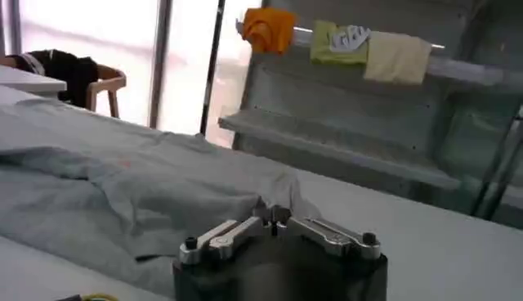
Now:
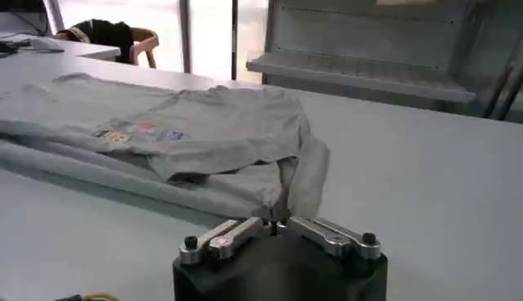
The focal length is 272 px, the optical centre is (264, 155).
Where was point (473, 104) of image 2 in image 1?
[458, 191]
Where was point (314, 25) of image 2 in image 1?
[293, 90]
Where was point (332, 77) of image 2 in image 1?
[311, 145]
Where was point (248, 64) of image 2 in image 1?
[220, 120]
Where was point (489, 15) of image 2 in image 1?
[465, 104]
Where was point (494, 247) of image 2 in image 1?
out of view
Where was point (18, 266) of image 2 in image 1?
out of view
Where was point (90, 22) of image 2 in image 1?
[50, 52]
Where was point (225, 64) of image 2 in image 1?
[196, 116]
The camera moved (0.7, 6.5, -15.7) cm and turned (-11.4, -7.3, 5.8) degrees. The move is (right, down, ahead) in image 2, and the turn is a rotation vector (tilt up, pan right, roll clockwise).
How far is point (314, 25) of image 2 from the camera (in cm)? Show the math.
Match in image 1: (293, 90)
Lens distortion: small
Corrected for the turn = (293, 90) rotated by (11.4, 7.3, -5.8) degrees = (322, 22)
Parallax in x = 322 - 314 = 8 px, too small to triangulate
Depth by eye: about 139.3 cm
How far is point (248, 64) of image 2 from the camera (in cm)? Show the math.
Match in image 1: (220, 120)
Lens distortion: small
Corrected for the turn = (220, 120) rotated by (11.4, 7.3, -5.8) degrees = (248, 67)
Parallax in y = 67 - 64 = 3 px, too small to triangulate
Depth by eye: about 120.1 cm
